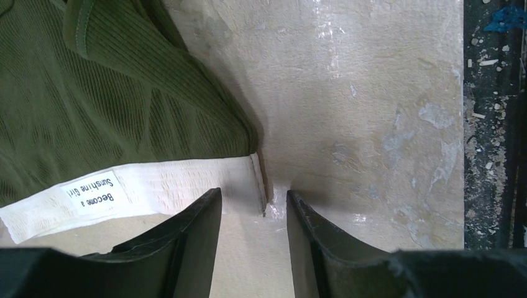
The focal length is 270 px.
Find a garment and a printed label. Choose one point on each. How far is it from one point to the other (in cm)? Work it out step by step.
Garment: at (114, 102), depth ≈ 16.8 cm
Printed label: at (96, 194), depth ≈ 21.0 cm
Offset across the image ≈ 7.6 cm
Depth offset = 21.0 - 16.8 = 4.2 cm
Total distance = sqrt(offset across the image^2 + depth offset^2) = sqrt(7.6^2 + 4.2^2) = 8.7 cm
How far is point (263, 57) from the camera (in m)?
0.13
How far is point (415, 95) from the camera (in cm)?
11.5
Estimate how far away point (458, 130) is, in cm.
11.4
